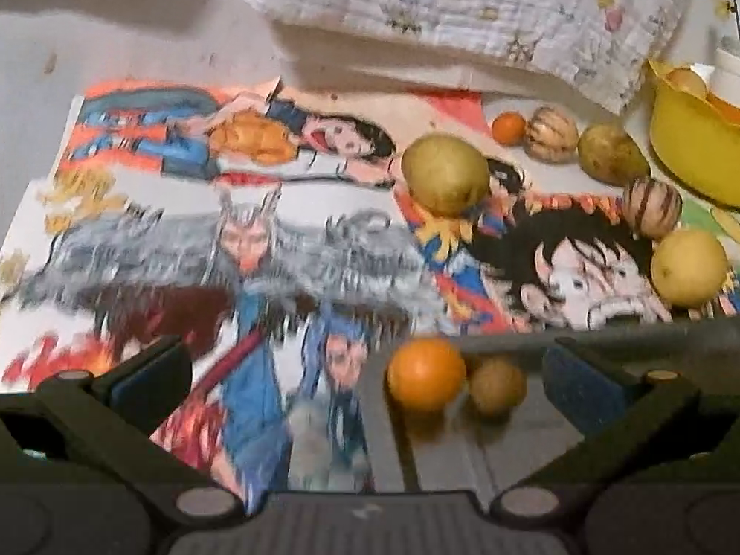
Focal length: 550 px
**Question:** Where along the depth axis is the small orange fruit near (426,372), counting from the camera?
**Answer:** The small orange fruit near (426,372) sits about 9.2 inches away.

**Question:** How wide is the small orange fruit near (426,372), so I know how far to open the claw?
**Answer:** Somewhere near 1.4 inches.

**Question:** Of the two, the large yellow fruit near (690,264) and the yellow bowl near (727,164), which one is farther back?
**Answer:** It would be the yellow bowl.

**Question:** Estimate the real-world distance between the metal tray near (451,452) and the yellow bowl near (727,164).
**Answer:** About 16.4 inches, straight-line.

